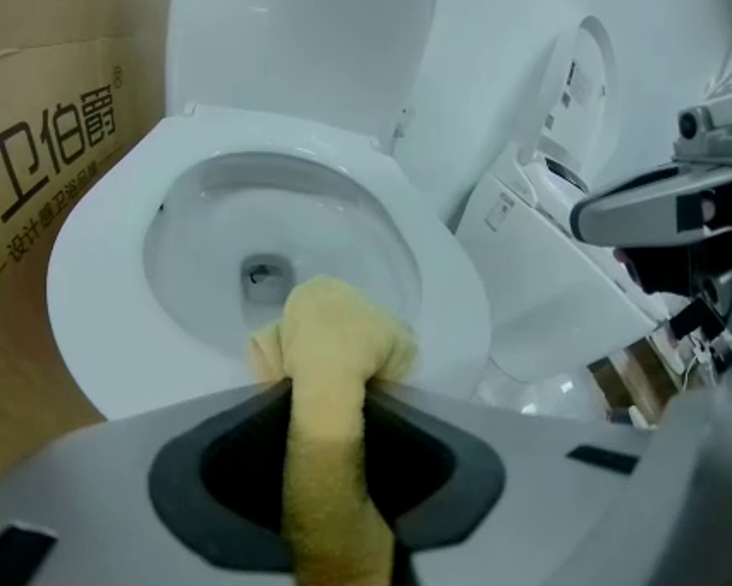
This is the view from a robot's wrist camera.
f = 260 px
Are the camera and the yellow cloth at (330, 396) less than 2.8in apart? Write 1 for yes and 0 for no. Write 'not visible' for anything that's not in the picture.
0
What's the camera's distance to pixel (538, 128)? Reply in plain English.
Depth: 21.7in.
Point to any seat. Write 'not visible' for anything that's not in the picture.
(100, 310)
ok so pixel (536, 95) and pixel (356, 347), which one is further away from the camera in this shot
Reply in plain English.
Pixel (536, 95) sits farther back.
